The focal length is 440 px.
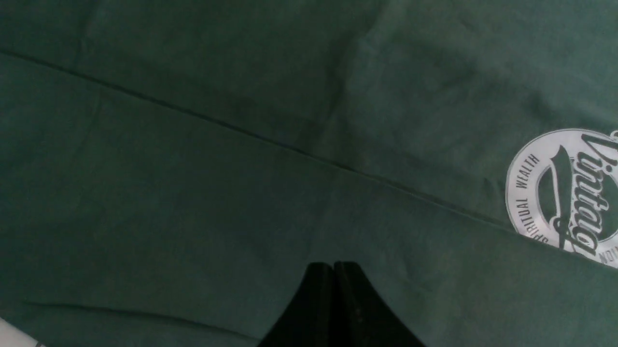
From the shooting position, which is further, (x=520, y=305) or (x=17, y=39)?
(x=17, y=39)

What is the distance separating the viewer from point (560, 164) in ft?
0.82

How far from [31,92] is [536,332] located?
0.32 m

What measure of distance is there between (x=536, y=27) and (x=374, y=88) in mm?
107

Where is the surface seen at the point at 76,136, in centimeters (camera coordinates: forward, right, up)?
(25.9, -14.2, 2.6)

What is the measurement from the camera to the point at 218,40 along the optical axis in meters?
0.27

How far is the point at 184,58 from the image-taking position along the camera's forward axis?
0.873 ft

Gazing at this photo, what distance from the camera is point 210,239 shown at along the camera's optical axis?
24.5 cm

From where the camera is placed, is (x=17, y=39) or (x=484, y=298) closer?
(x=484, y=298)

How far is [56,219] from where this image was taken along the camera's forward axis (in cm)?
25.0

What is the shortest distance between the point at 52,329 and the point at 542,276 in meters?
0.27

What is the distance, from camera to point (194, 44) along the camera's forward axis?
268mm

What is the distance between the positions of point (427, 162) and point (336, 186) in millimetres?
54

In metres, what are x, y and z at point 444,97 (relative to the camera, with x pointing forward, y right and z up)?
(0.259, 0.075, 0.050)

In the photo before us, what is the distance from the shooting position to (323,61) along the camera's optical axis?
264 mm

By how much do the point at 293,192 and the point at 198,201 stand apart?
0.177ft

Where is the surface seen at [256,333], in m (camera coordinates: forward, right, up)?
(0.235, -0.033, -0.082)

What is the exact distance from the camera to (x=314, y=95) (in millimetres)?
260

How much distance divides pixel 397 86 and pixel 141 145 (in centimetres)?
15.4

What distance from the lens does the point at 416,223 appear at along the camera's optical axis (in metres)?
0.24
